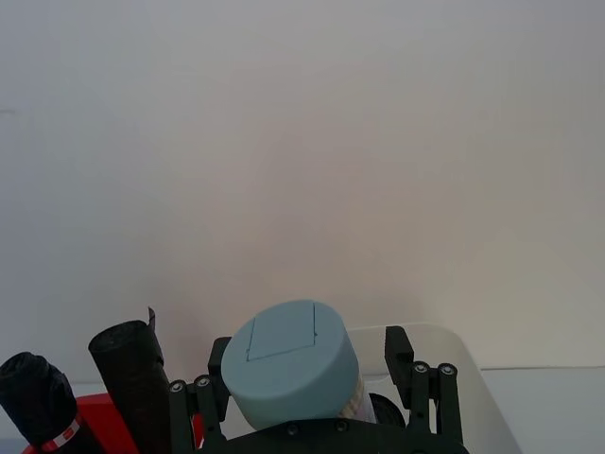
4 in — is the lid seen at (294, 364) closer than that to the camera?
nope
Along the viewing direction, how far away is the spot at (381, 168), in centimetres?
Roughly 33.5 cm from the viewpoint.
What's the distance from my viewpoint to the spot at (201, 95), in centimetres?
Roughly 33.0 cm from the viewpoint.
